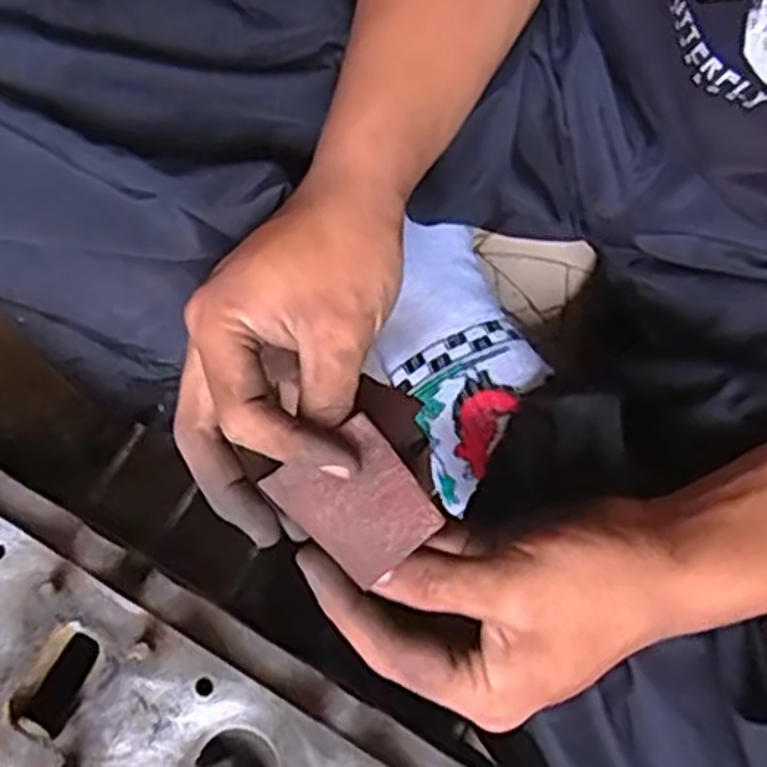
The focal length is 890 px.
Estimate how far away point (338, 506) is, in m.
0.33
